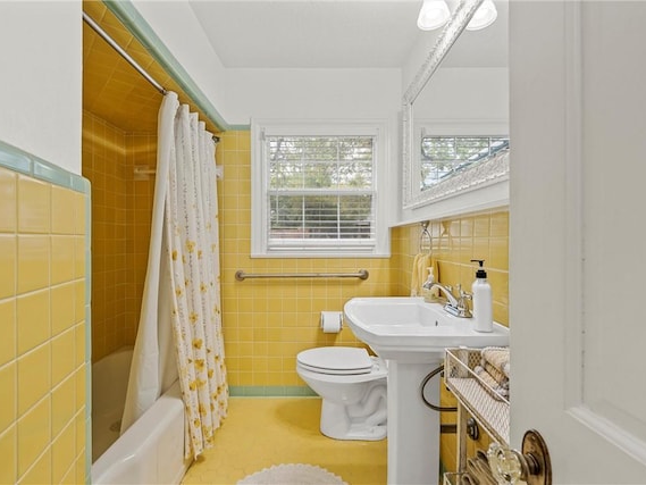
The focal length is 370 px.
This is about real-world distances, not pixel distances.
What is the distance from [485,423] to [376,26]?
2.03m

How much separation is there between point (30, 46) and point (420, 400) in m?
1.49

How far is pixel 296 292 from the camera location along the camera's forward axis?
8.40 feet

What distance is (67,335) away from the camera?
833 mm

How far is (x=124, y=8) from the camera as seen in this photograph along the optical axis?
3.87 feet

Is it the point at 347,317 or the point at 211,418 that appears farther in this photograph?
the point at 211,418

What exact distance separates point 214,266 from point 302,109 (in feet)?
4.01

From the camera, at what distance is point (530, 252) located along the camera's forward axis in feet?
1.53

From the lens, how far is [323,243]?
2.57 m

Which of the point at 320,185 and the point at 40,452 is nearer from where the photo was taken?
the point at 40,452

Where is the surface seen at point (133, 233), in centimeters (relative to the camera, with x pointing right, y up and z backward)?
(-137, 7, -260)

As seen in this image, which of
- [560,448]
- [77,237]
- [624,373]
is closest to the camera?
[624,373]

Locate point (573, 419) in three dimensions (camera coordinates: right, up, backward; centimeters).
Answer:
(27, -19, -40)

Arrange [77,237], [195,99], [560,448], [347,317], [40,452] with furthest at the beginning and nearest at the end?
[195,99], [347,317], [77,237], [40,452], [560,448]

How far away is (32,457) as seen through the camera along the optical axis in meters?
0.71

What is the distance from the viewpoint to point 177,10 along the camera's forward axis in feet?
5.44

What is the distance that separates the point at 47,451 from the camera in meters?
0.76

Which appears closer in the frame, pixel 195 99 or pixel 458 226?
pixel 458 226

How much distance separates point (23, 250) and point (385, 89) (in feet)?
7.75

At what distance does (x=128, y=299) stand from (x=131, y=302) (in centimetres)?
3

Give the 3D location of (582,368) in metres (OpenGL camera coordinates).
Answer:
(0.27, -0.13, -0.39)

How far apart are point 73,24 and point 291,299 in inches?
76.9

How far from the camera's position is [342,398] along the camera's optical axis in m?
1.96
